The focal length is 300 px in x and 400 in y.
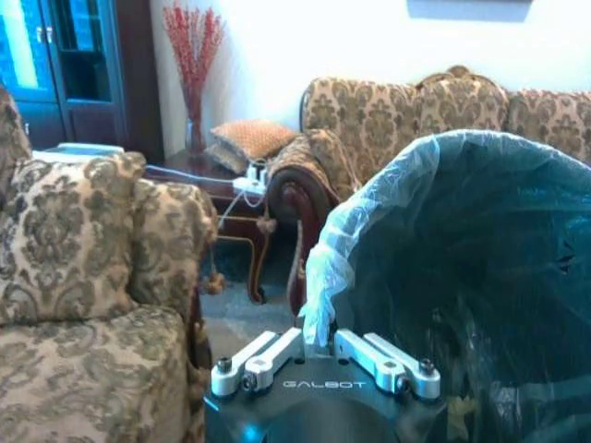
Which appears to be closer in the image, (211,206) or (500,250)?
(500,250)

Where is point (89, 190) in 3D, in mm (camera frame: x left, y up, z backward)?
(628, 81, -889)

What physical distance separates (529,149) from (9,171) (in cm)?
134.9

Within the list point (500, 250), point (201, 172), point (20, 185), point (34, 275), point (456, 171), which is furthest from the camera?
point (201, 172)

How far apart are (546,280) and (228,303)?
63.83 inches

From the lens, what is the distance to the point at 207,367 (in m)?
1.135

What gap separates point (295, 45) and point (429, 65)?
0.932 meters

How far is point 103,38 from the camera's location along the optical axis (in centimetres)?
181.7

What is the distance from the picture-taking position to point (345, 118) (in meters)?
1.887

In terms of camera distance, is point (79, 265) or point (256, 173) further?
point (256, 173)

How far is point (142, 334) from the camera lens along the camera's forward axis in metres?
0.823

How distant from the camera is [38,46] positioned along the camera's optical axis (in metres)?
1.893

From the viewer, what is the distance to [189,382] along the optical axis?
3.470ft

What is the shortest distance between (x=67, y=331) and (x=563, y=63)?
2.785 m

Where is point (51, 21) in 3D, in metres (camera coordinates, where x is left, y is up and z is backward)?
(1.531, 0.949, -1.840)

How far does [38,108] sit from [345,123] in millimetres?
2064

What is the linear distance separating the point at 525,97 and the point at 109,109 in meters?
2.613

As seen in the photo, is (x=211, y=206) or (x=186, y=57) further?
(x=186, y=57)

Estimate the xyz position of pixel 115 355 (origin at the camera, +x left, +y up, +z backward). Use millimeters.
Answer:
(464, -245, -755)

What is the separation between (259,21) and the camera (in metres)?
2.088

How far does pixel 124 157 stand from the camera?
3.168 feet

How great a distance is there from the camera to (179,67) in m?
2.025

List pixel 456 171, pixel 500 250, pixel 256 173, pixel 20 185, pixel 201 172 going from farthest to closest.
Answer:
pixel 201 172
pixel 256 173
pixel 20 185
pixel 500 250
pixel 456 171
